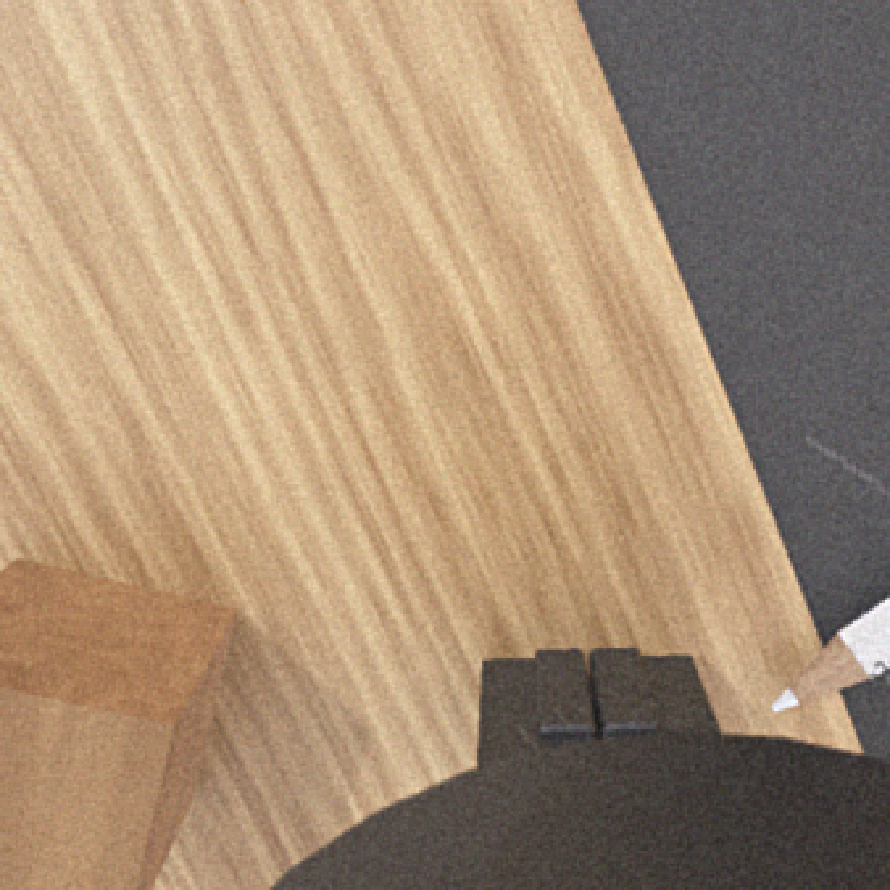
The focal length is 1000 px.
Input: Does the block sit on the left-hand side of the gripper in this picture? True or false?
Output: True
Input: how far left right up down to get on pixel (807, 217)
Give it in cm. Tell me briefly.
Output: Go 2.9 cm right and 6.7 cm up.
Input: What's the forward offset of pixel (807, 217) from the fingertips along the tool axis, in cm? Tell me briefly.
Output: 0.6 cm forward.
